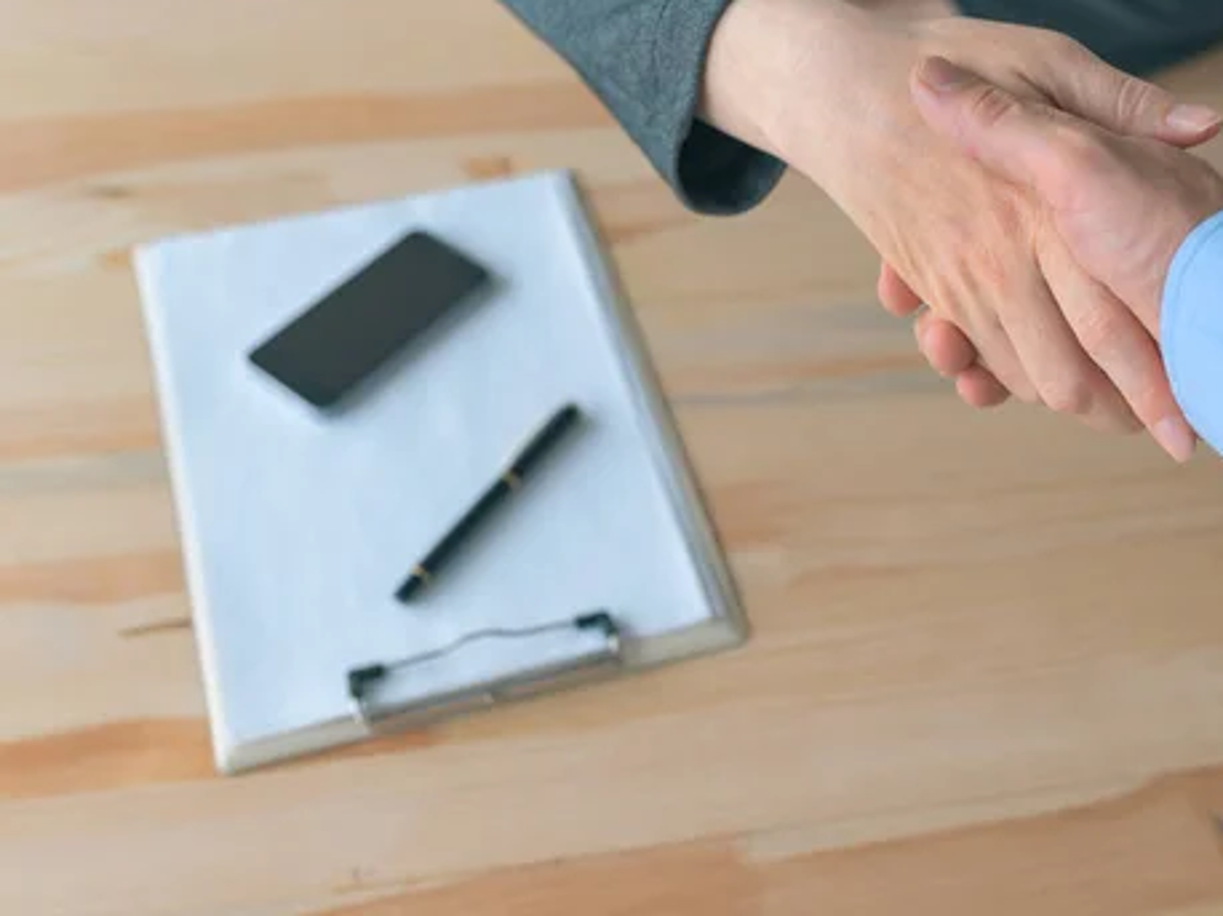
Input: Does the clipboard stretch wider than 60 centimeters?
[A] No [B] Yes
Output: A
Input: What is the true length of the metal clipboard clip at <484, 690>, not its size in pixels?
[A] 12.0 centimeters [B] 8.1 centimeters [C] 17.7 centimeters [D] 5.5 centimeters
Output: A
Input: Can you measure the smartphone at <369, 319> to the clipboard at <412, 471>?
[A] 5.1 centimeters [B] 8.8 centimeters [C] 2.9 centimeters
Output: B
Input: How far from the camera would you say the clipboard is?
[A] 58.3 centimeters [B] 105.1 centimeters
Output: B
